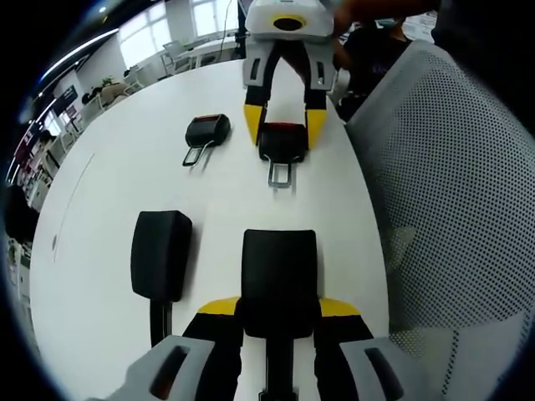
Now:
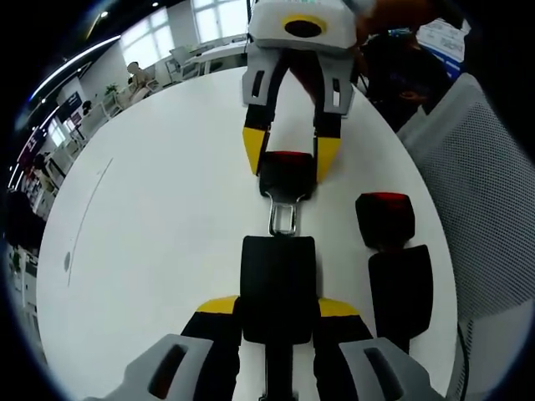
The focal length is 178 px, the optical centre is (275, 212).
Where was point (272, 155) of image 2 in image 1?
moved
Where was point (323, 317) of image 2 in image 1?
on the gripper
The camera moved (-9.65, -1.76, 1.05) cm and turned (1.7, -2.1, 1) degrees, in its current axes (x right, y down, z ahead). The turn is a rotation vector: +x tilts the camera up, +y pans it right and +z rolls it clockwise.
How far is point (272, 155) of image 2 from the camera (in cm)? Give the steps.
In image 1: it moved, so can't triangulate
Estimated depth ≈ 17.0 cm
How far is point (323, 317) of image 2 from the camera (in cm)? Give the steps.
In image 1: it moves with the camera, so can't triangulate
Estimated depth ≈ 7.8 cm
